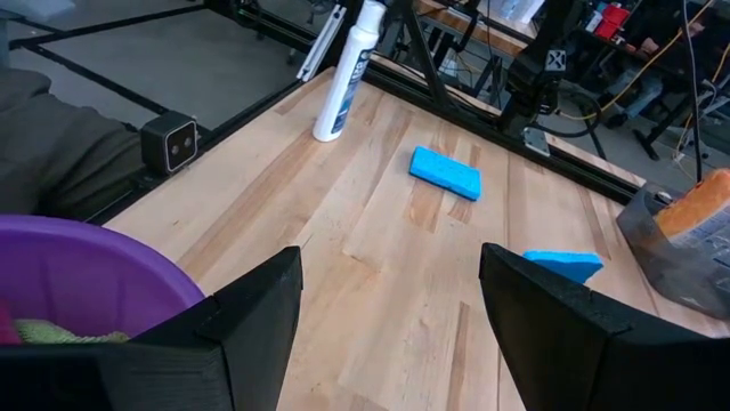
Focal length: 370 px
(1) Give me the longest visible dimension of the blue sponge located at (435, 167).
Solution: 10.5cm
